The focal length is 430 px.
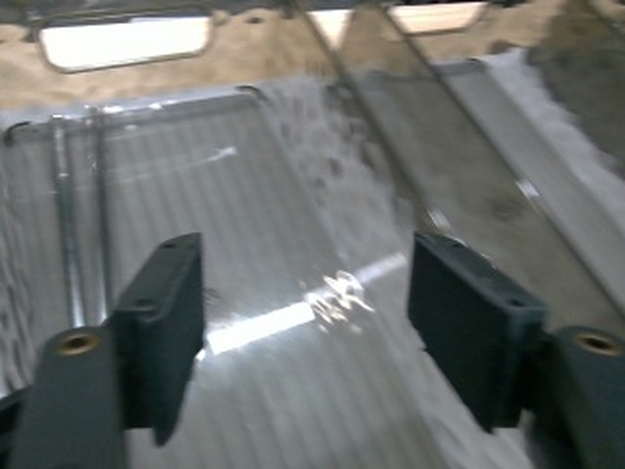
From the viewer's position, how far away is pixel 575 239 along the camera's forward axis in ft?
0.927

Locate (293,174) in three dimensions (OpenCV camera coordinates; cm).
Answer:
(-1.1, -3.4, 24.6)

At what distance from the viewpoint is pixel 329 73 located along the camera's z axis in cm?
19.4

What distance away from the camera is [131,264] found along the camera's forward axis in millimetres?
195

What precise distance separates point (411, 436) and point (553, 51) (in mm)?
272

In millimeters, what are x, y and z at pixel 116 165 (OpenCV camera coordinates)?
(-106, -37, 219)

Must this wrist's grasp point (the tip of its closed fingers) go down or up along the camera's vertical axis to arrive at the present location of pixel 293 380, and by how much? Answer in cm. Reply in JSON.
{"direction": "down", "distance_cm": 5.8}

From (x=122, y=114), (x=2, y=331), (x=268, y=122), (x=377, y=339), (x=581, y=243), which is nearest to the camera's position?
(x=2, y=331)

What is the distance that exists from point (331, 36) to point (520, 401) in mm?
252

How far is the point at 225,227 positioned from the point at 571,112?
0.252 m

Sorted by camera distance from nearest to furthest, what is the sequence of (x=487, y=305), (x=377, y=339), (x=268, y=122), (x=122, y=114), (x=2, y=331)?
1. (x=487, y=305)
2. (x=2, y=331)
3. (x=377, y=339)
4. (x=122, y=114)
5. (x=268, y=122)

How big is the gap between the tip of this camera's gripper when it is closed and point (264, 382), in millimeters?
94

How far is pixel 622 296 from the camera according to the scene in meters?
0.269

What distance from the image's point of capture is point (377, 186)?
184 millimetres

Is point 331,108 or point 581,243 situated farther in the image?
point 581,243

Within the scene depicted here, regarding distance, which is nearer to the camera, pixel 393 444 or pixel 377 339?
pixel 393 444

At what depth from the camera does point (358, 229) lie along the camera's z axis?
207 millimetres

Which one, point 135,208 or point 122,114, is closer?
point 135,208

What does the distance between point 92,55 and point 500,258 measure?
0.239 meters

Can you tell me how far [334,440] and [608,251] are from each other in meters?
0.219

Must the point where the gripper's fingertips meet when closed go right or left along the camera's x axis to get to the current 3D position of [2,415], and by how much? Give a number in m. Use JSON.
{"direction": "left", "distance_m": 0.042}

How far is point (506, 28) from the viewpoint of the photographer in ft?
1.073

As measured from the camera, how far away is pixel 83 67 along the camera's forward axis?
0.209m

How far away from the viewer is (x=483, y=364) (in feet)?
0.255

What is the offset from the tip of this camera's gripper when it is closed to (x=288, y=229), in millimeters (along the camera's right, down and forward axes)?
(-12, -10, 113)

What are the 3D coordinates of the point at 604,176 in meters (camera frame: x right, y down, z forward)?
(0.193, -0.038, 0.299)
